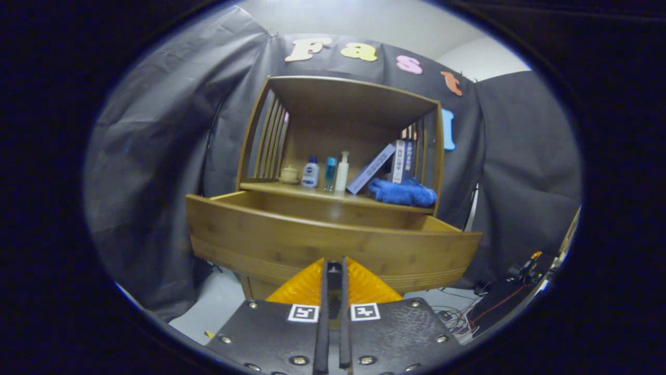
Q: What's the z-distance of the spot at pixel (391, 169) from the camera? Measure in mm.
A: 633 mm
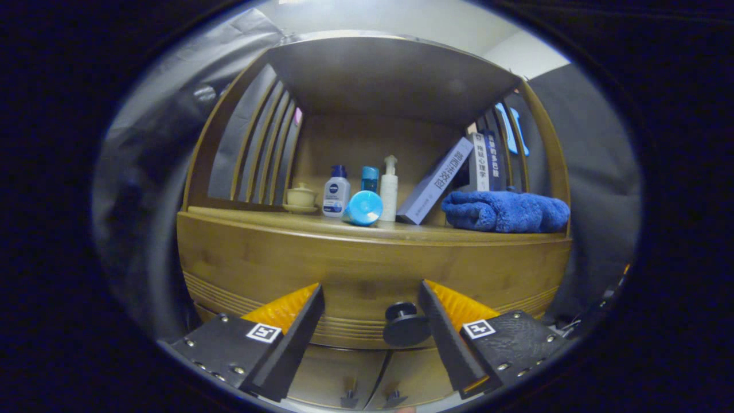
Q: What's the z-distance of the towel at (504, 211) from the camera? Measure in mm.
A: 173 mm
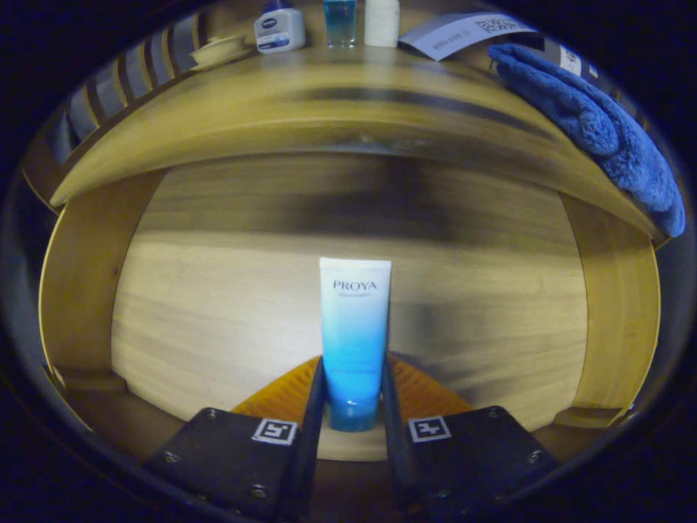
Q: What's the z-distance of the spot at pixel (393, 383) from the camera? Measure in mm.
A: 100 mm
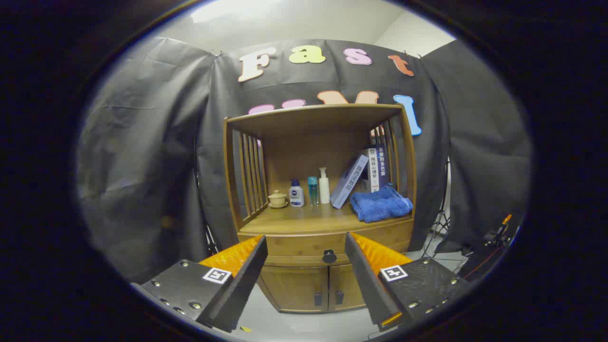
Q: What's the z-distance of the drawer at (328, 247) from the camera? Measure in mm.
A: 401 mm
